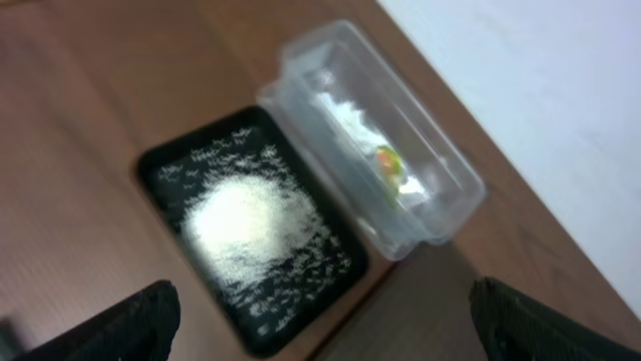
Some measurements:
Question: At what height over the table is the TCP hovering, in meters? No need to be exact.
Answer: 0.33 metres.

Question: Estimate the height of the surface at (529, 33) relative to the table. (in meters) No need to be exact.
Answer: 0.16 metres.

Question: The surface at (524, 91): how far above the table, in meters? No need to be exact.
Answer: 0.10 metres.

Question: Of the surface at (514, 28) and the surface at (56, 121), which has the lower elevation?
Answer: The surface at (56, 121).

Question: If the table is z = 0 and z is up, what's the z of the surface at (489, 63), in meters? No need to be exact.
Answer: 0.09 metres.

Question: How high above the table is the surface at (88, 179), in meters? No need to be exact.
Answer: 0.00 metres.

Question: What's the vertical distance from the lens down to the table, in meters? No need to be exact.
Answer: 0.42 metres.

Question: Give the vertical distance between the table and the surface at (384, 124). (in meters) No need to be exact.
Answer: 0.03 metres.

